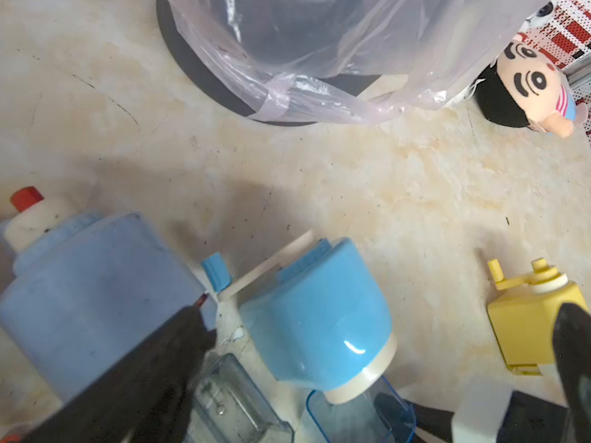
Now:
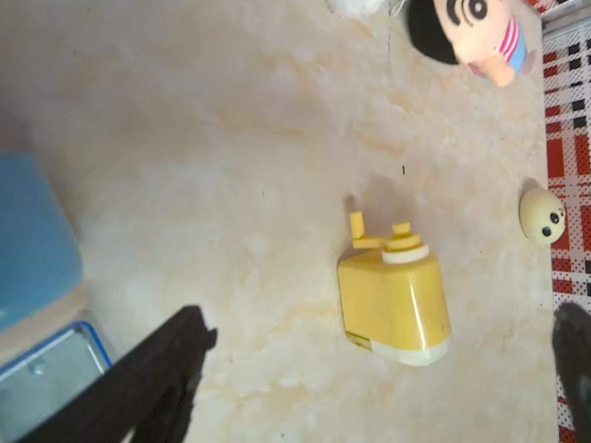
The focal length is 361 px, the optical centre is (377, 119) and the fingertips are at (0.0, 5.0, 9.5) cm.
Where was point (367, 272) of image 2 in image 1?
[521, 305]
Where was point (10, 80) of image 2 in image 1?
[275, 196]
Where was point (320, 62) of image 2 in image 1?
[432, 145]
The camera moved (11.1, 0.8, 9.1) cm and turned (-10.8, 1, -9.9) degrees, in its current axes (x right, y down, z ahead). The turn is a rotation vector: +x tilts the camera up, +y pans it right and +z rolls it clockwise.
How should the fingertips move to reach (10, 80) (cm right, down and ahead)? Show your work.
Match in image 1: (275, 196)
Lens distortion: small
Without the rotation = (275, 196) rotated by (10.8, -1, 9.9) degrees = (264, 109)
Shift in x = 264 − 10 = 254 px
Pixels from centre = 264 − 377 = -113 px
Depth = (focal length × move right − pixels from centre × move ahead) / shift = (361 × 11.1 − (-113) × 9.1) / 254 = (4007.1 − (-1028.3)) / 254 = 5035.4 / 254 = 19.8 cm
Right of the camera ≈ -20.2 cm
Down from the camera ≈ -2.0 cm
From the fingertips = (right, down, depth) − fingertips = (-20.2, -2.0, 19.8) − (0.0, 5.0, 9.5) = (-20.2, -7.0, 10.3) cm
Between the fingers? no
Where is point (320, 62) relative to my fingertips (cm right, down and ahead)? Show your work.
Match in image 1: (432, 145)
Lens distortion: small
Without the rotation = (432, 145) rotated by (10.8, -1, 9.9) degrees = (426, 86)
Shift in x = 426 − 320 = 106 px
Pixels from centre = 426 − 377 = 49 px
Depth = (focal length × move right − pixels from centre × move ahead) / shift = (361 × 11.1 − 49 × 9.1) / 106 = (4007.1 − 445.9) / 106 = 3561.2 / 106 = 33.6 cm
Right of the camera ≈ -5.2 cm
Down from the camera ≈ -5.0 cm
From the fingertips = (right, down, depth) − fingertips = (-5.2, -5.0, 33.6) − (0.0, 5.0, 9.5) = (-5.2, -10.0, 24.1) cm
Between the fingers? no
